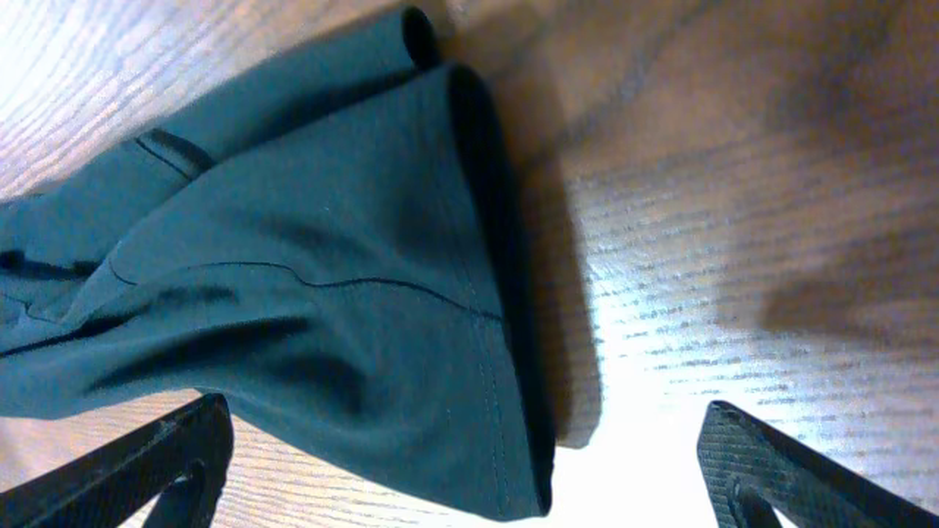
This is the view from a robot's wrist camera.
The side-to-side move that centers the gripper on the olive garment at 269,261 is 2.7 inches to the left.
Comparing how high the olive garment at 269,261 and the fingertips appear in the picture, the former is higher.
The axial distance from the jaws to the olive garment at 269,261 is 3.1 inches.
